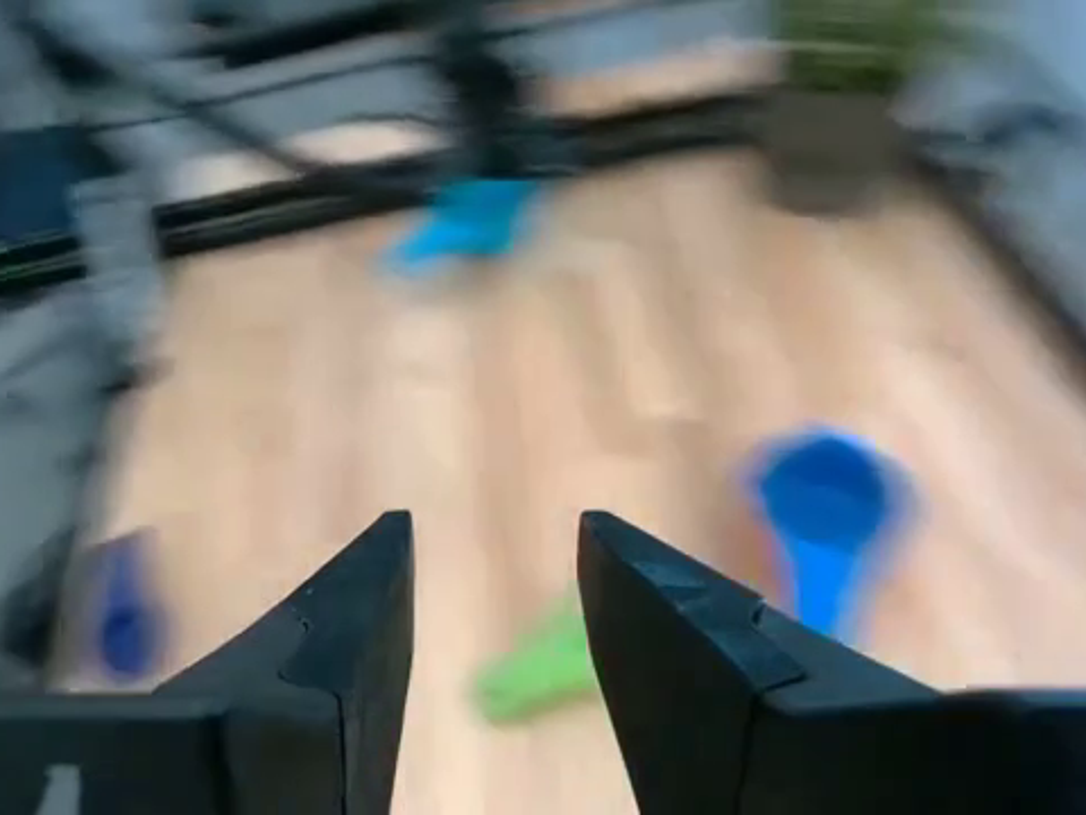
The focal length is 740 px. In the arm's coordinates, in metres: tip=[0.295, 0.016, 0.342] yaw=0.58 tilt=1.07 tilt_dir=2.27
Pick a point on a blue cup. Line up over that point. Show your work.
Blue cup: pixel (831, 490)
Where the gripper would land: below the picture
Error right in the picture: about 0.164 m
Error up in the picture: about 0.188 m
Picture right, in the arm's axes = (cos(yaw), sin(yaw)) = (cos(0.58), sin(0.58)) = (0.836, 0.548)
Picture up, in the arm's axes = (-sin(yaw), cos(yaw)) = (-0.548, 0.836)
Move = error right * picture right + error up * picture up = 0.164 * (0.836, 0.548) + 0.188 * (-0.548, 0.836) = (0.034, 0.247) m
Goal = tip + move = (0.295, 0.016) + (0.034, 0.247) = (0.329, 0.263) m
Length of the move = sqrt(0.034^2 + 0.247^2) = 0.249 m
Lined up already (within 0.02 m)? 0.249 >= 0.02, so no
